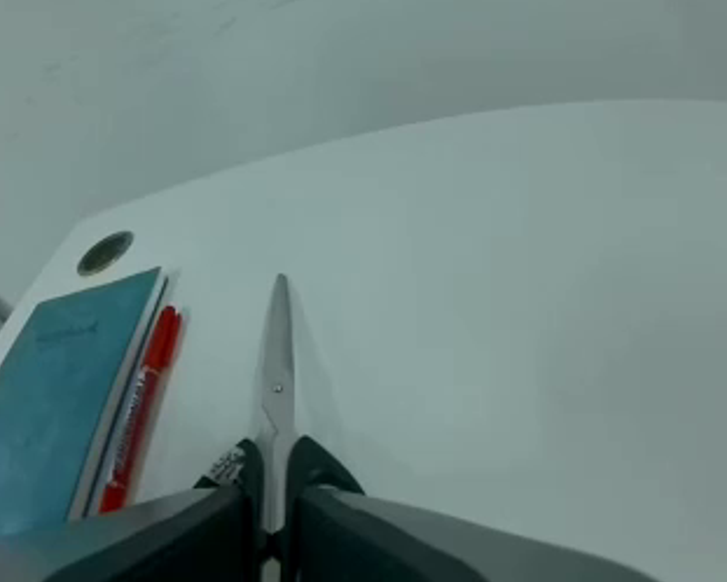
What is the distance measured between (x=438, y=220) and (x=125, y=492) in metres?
0.241

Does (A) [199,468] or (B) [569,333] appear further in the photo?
(B) [569,333]

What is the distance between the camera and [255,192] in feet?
1.025

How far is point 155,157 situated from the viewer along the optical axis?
1.738 feet

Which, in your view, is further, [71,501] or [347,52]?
[347,52]

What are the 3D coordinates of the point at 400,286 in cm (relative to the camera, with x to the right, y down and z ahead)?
(2.1, -0.3, 20.2)

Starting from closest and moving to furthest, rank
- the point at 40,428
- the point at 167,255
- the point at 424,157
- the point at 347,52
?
the point at 40,428, the point at 167,255, the point at 424,157, the point at 347,52

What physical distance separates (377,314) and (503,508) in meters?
0.108

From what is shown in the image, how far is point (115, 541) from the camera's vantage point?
5.1cm

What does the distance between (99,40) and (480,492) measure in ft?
2.272

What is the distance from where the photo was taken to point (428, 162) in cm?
29.8

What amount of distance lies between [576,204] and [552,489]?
18.7 cm

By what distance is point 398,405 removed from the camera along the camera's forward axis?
5.98 inches

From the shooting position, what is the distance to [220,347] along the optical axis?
0.187 m

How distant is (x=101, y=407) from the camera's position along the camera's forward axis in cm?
14.8

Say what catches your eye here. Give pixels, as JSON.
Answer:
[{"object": "scissors", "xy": [279, 370]}]

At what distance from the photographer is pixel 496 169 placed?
27.6 centimetres

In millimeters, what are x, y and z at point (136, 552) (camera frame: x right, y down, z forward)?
(-42, 52, 49)
